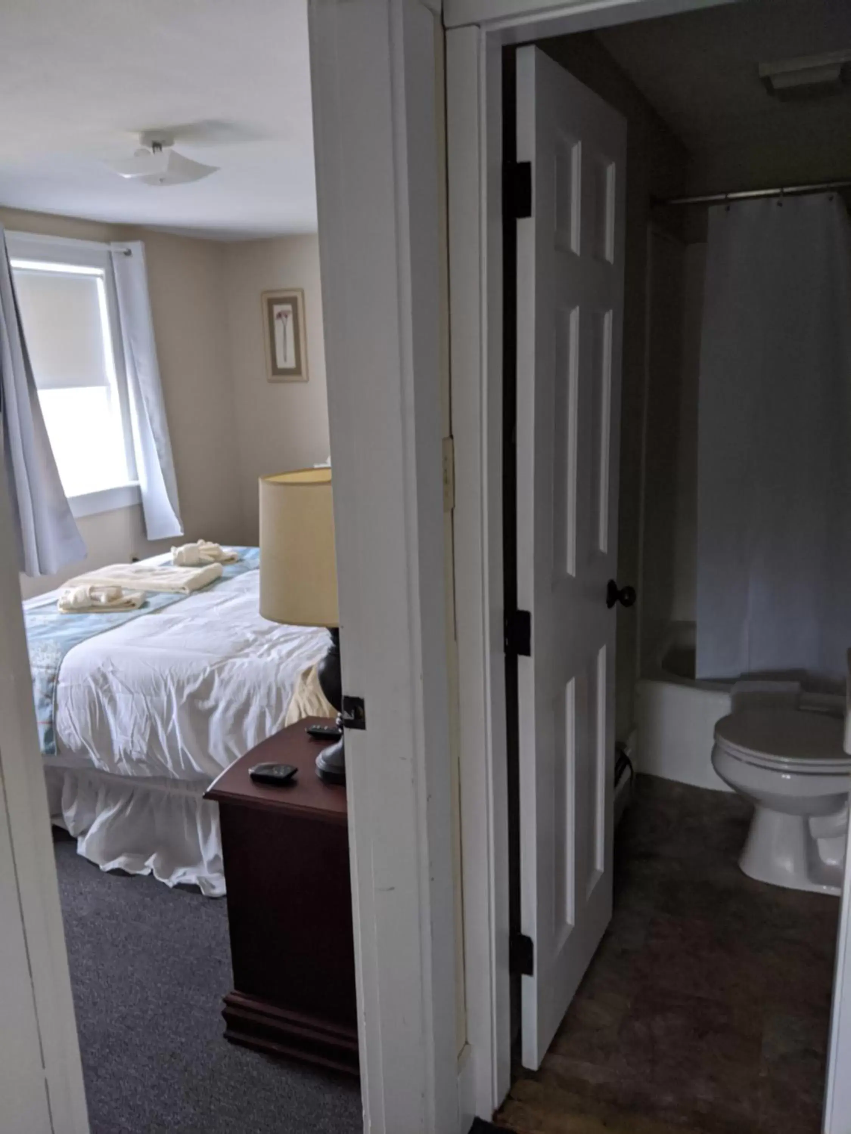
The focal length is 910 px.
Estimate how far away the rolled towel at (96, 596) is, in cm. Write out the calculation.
Edge pixels: (58, 599), (145, 599)
True size parallel to the image plane ≈ 33.0 cm
Size in the image = 145 - 58 = 87 px
Depth = focal length · true size / size in the image = 910 · 33.0 / 87 = 345.2 cm
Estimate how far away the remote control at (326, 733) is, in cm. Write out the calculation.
Edge pixels: (306, 729), (341, 735)
True size parallel to the image plane ≈ 8.4 cm
Size in the image = √((341 - 306)² + (735 - 729)²) = 36 px
Depth = focal length · true size / size in the image = 910 · 8.4 / 36 = 212.3 cm
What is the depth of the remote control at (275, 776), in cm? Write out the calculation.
Edge pixels: (248, 772), (295, 776)
True size parallel to the image plane ≈ 10.1 cm
Size in the image = √((295 - 248)² + (776 - 772)²) = 47 px
Depth = focal length · true size / size in the image = 910 · 10.1 / 47 = 195.6 cm
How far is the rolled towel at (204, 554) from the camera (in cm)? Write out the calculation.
Edge pixels: (171, 560), (237, 554)
True size parallel to the image plane ≈ 29.8 cm
Size in the image = √((237 - 171)² + (560 - 554)²) = 66 px
Depth = focal length · true size / size in the image = 910 · 29.8 / 66 = 410.9 cm
